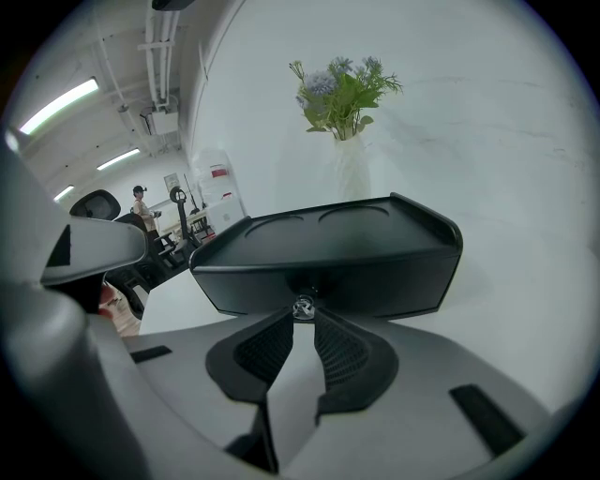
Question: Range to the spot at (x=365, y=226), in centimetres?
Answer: 13.0 centimetres, roughly.

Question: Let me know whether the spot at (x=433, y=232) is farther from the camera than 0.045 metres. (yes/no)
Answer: Yes.

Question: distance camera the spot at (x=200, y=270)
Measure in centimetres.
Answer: I'd estimate 11.9 centimetres.

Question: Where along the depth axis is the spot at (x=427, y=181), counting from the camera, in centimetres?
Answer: The depth is 25.5 centimetres.

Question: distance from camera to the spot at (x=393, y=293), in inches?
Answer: Around 3.5 inches.

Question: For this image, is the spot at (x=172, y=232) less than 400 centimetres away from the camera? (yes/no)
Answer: Yes.

